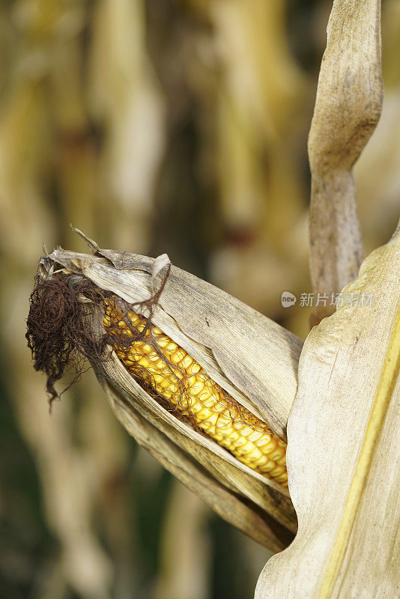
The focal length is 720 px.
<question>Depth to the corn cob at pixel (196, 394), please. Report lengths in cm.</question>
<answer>37.6 centimeters</answer>
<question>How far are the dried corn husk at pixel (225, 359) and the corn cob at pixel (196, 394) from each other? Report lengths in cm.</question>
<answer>2.5 centimeters</answer>
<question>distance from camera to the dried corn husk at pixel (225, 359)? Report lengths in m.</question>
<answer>0.367 meters</answer>
